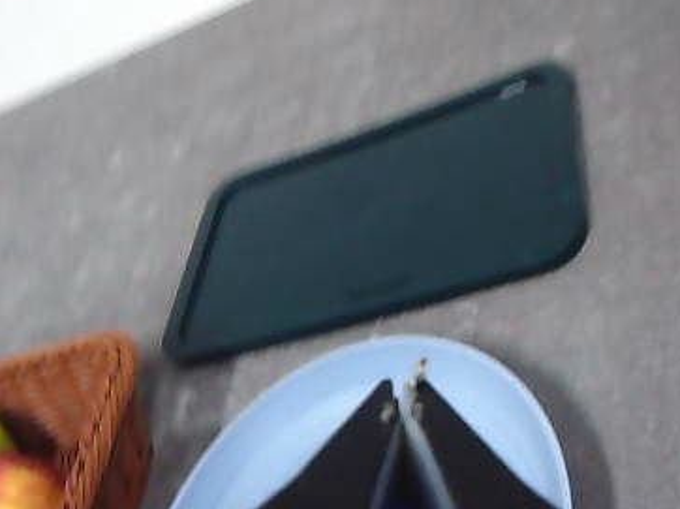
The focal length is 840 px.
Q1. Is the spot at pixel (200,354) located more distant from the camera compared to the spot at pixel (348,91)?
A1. No

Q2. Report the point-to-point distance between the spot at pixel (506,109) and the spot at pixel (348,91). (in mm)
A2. About 152 millimetres apart.

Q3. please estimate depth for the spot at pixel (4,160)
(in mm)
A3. The depth is 878 millimetres.

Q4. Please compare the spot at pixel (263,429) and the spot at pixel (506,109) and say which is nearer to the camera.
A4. That's the spot at pixel (263,429).

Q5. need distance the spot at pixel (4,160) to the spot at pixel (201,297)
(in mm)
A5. They're about 437 millimetres apart.

